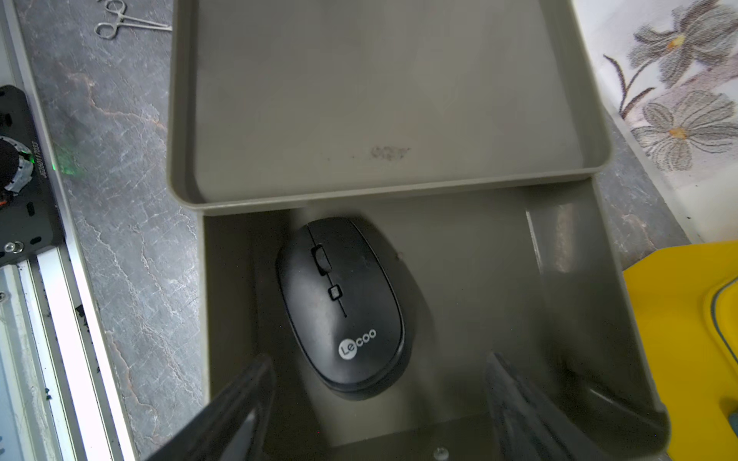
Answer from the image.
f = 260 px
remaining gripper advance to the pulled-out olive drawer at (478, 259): 8 centimeters
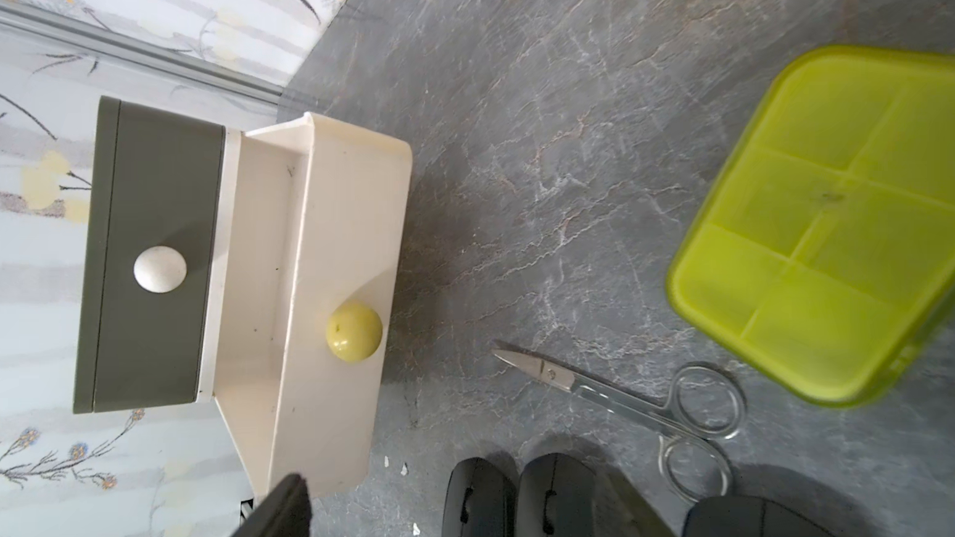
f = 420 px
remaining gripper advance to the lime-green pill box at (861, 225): 5 centimeters
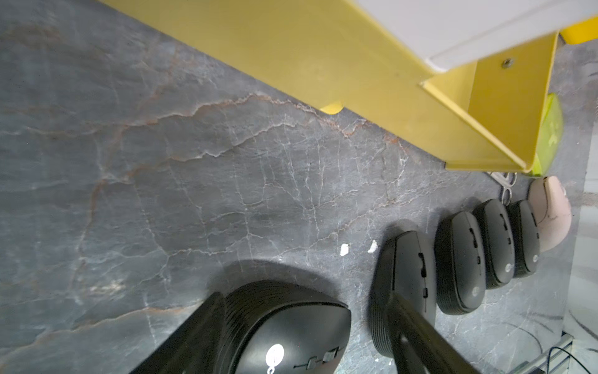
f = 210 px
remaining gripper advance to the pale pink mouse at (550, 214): 17 centimeters
